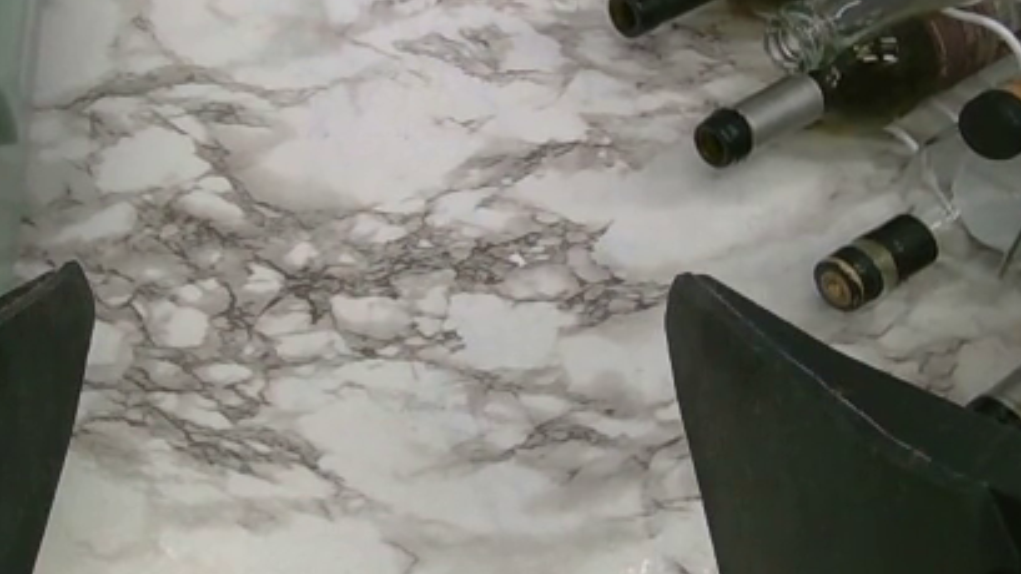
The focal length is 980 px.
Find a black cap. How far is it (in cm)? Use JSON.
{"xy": [999, 128], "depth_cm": 39.0}
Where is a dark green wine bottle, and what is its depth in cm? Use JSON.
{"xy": [922, 58], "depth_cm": 51.9}
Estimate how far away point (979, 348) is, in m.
0.512
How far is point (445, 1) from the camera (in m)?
0.599
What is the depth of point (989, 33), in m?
0.493
